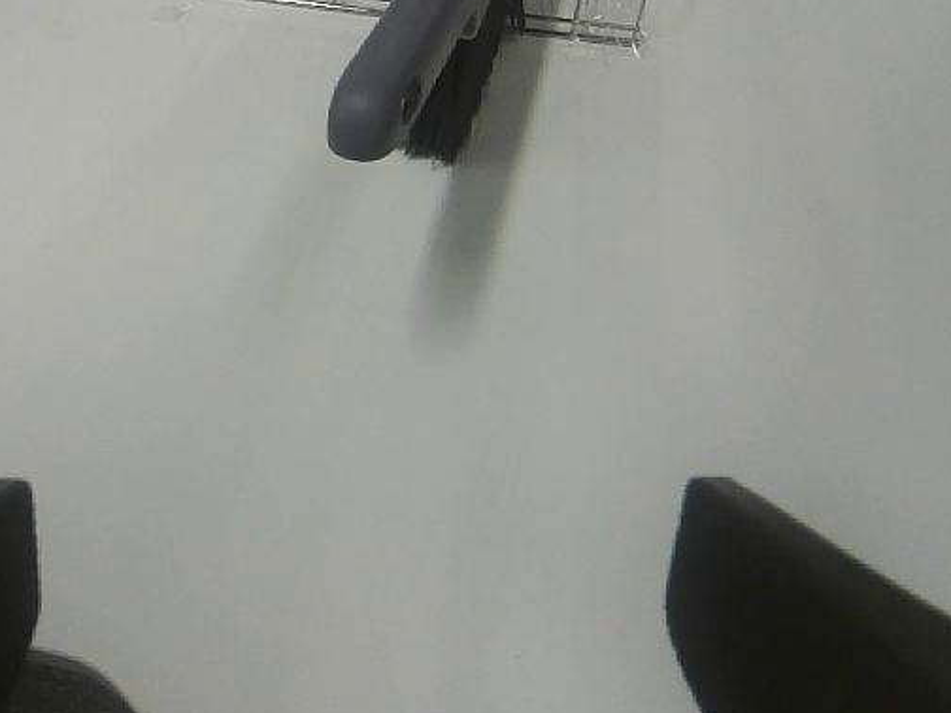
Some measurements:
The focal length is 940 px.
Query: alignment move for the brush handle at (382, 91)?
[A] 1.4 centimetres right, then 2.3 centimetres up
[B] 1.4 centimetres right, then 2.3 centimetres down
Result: [A] 1.4 centimetres right, then 2.3 centimetres up
